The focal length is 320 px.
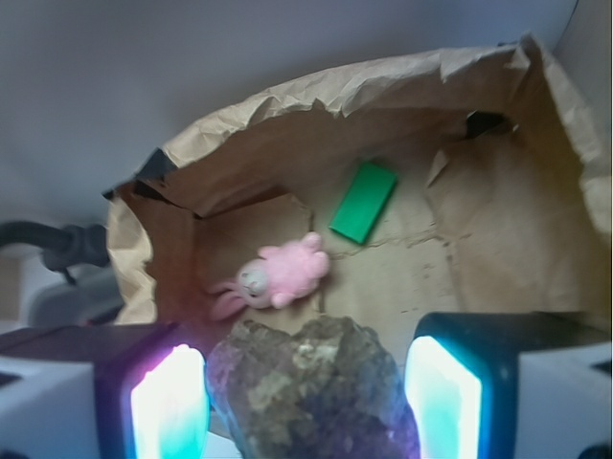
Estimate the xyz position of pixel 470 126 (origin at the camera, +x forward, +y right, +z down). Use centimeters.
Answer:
(26.2, 15.4, -9.2)

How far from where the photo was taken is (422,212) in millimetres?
258

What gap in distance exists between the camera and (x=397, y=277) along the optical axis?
0.248 metres

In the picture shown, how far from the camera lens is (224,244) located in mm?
287

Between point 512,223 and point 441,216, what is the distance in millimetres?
54

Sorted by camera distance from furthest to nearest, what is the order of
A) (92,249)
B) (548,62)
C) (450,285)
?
(92,249) > (450,285) > (548,62)

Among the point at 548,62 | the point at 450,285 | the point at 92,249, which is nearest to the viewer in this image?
the point at 548,62

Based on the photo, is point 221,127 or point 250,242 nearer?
point 221,127

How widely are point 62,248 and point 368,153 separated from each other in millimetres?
323

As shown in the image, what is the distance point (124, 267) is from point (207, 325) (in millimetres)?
123

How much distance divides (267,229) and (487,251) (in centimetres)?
17.7

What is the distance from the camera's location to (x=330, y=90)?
0.539 feet

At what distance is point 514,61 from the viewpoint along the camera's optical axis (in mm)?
134

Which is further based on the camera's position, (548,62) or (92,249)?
(92,249)

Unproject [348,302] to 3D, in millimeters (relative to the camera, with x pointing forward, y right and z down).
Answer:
(251, 45, 55)

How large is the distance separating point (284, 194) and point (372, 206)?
7.9cm

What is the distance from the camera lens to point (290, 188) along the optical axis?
28.7 centimetres

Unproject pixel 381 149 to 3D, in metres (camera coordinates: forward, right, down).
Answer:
(0.275, 0.079, -0.074)

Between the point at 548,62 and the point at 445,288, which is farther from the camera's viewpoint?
the point at 445,288

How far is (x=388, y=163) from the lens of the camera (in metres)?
0.274

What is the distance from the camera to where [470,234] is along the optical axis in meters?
0.242

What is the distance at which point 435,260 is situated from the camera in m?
0.245

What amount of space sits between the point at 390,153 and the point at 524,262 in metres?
0.136
